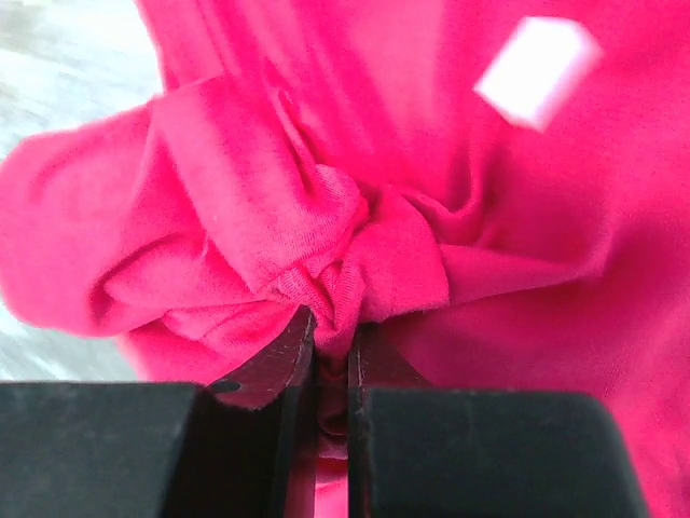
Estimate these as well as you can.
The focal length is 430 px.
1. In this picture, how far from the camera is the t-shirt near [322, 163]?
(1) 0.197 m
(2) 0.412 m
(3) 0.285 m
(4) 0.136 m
(4)
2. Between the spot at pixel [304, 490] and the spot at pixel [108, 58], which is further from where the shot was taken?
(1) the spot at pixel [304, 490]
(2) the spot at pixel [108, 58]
(2)
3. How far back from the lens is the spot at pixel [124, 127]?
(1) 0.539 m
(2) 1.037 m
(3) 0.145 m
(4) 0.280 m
(3)
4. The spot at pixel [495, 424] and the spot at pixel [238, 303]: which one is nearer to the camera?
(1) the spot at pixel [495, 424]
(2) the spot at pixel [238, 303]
(1)
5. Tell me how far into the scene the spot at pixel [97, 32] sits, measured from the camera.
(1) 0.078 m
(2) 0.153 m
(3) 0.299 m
(2)
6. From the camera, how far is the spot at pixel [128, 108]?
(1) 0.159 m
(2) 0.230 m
(1)
